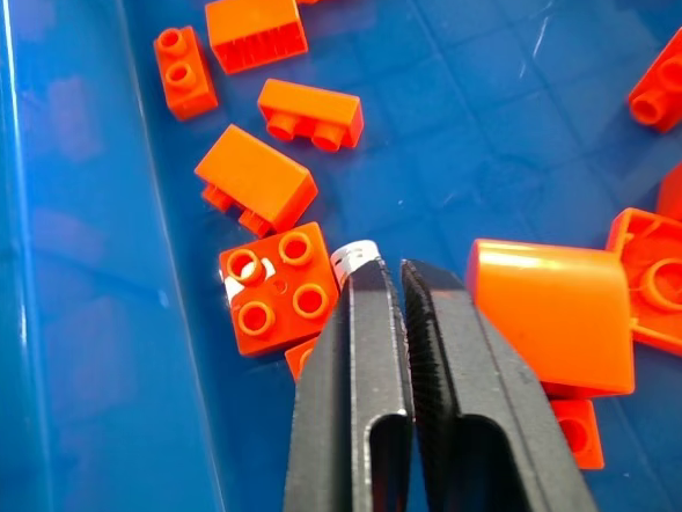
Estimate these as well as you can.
- How far does the camera sit from pixel (239, 86)? Tell me briefly.
- About 16.4 cm from the camera.
- I'm trying to figure out how much farther back the square four-stud brick near (277, 294) is than the curved orange brick near (552, 314). Any idea? Tell me briefly.
- About 2.8 cm further away.
- How much further from the lens than pixel (393, 350) is pixel (269, 338)? Tell me briefly.
- Something like 5.7 cm.
